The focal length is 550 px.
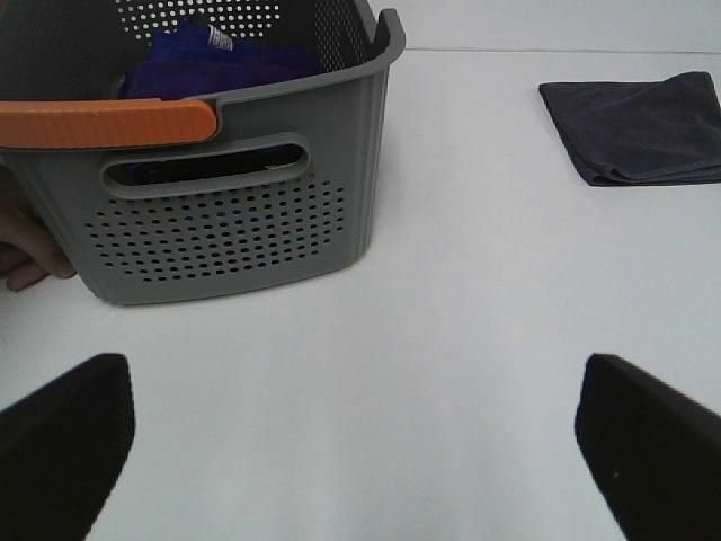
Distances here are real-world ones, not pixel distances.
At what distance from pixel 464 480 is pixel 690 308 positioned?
0.700ft

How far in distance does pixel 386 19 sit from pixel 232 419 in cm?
25.8

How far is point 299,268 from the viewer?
39.7 centimetres

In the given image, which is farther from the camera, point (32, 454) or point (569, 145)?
point (569, 145)

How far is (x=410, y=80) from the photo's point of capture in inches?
22.98

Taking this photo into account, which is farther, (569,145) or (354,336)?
(569,145)

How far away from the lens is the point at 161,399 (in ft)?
1.165

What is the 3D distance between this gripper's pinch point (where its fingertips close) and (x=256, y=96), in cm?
18.9

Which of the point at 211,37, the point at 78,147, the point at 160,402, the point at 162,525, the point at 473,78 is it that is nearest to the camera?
the point at 78,147

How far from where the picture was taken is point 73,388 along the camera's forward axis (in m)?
0.098

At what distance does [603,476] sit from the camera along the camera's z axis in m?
0.112

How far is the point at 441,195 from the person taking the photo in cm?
47.5

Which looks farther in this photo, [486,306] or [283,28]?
[283,28]

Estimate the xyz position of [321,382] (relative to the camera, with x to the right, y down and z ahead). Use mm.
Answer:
(-24, 89, 363)

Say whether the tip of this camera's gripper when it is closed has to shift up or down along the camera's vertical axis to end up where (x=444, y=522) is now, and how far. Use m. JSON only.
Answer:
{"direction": "down", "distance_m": 0.122}

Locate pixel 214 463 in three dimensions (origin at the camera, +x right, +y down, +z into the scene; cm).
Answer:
(-8.5, 12.9, 33.1)

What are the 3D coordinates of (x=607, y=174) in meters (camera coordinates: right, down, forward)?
(0.214, -0.062, 0.482)

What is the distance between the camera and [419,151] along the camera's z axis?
51.0 cm

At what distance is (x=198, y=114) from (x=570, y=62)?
480 millimetres

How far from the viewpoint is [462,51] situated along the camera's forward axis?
2.054 ft

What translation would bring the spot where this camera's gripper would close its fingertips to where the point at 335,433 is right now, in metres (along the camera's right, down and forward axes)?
(-0.014, 0.083, 0.222)

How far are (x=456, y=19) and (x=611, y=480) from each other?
0.647 metres

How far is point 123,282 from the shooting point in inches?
14.66

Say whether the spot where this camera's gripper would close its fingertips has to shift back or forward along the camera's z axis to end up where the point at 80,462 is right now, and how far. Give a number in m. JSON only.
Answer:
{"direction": "back", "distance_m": 0.022}

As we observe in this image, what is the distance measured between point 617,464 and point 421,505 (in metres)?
0.235

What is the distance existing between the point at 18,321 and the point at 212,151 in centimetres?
21.3

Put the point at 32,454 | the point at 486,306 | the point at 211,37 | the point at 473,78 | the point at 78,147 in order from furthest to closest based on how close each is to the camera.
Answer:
the point at 473,78
the point at 211,37
the point at 486,306
the point at 78,147
the point at 32,454
